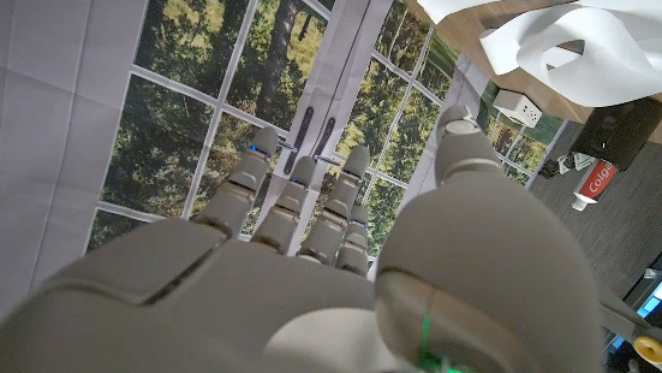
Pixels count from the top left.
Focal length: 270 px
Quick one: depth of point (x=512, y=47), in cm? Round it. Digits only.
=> 41
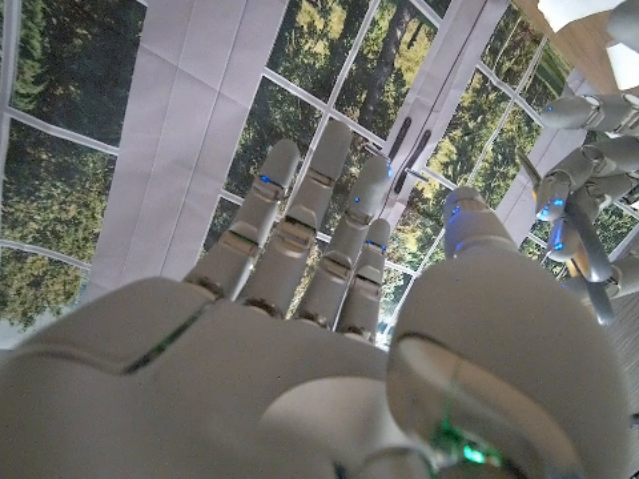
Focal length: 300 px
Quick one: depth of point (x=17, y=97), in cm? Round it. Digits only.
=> 44
